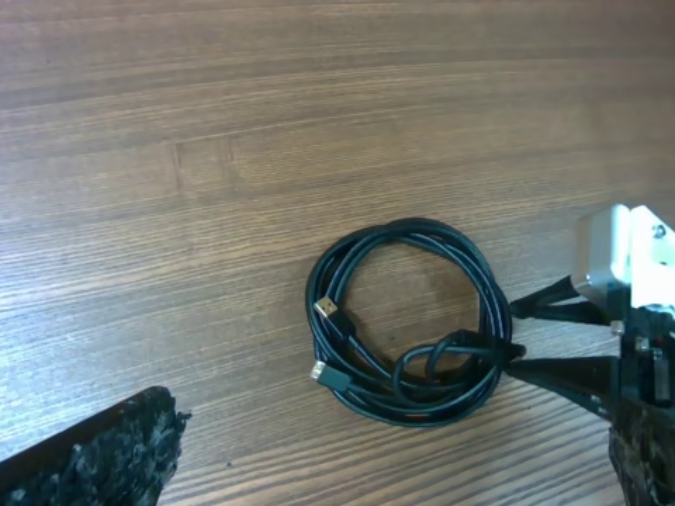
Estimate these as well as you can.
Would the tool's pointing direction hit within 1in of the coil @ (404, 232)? nope
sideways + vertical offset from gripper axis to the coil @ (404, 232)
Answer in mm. 3 right, then 61 down
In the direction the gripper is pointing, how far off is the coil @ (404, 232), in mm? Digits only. 238
